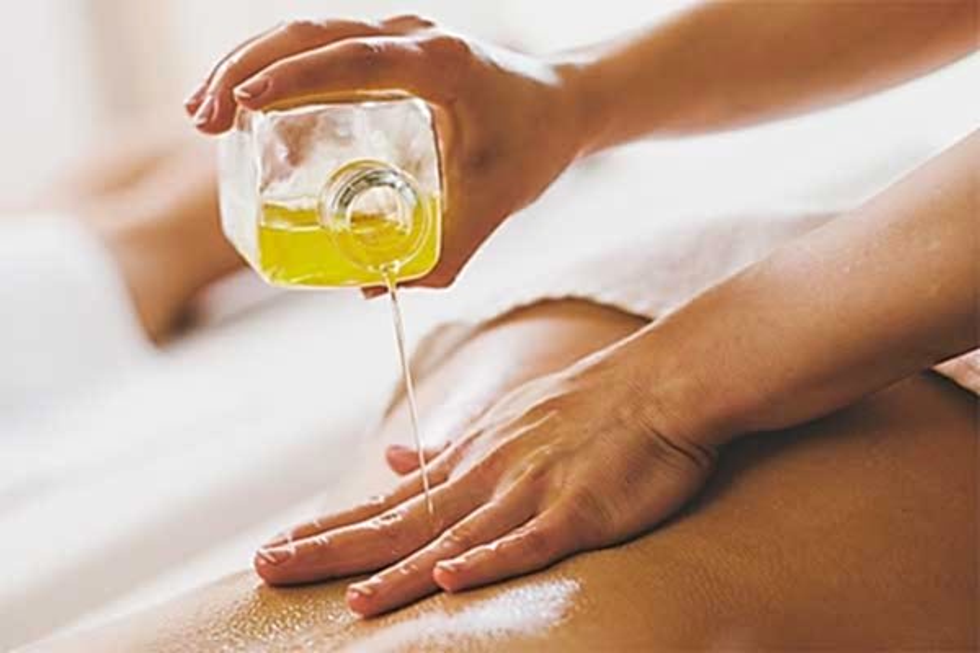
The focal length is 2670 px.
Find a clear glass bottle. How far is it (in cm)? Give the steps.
Location: (334, 193)
Edges: (221, 190), (440, 195)
Apparent span = √((440 - 221)² + (195 - 190)²) = 219 px
Physical span ≈ 7.5 cm
Distance from the camera = focal length × physical span / apparent span = 2670 × 7.5 / 219 = 91.4 cm
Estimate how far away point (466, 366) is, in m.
1.00
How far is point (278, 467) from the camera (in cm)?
125.2
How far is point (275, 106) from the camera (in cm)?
90.5
